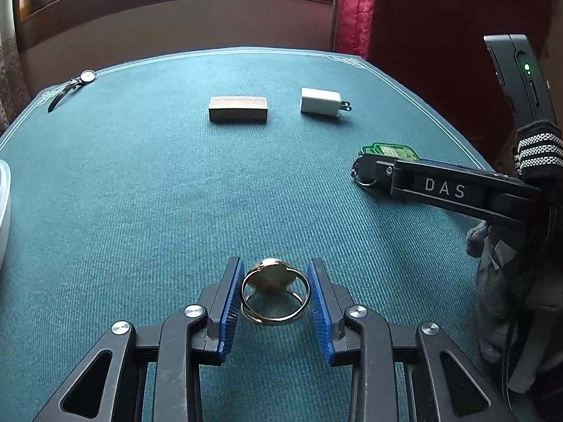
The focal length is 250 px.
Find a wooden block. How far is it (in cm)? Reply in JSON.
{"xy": [223, 108], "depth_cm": 22.8}
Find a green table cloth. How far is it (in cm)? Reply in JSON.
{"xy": [136, 198], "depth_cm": 16.1}
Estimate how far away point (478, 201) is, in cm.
7.9
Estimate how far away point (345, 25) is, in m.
0.548
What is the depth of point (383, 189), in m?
0.191
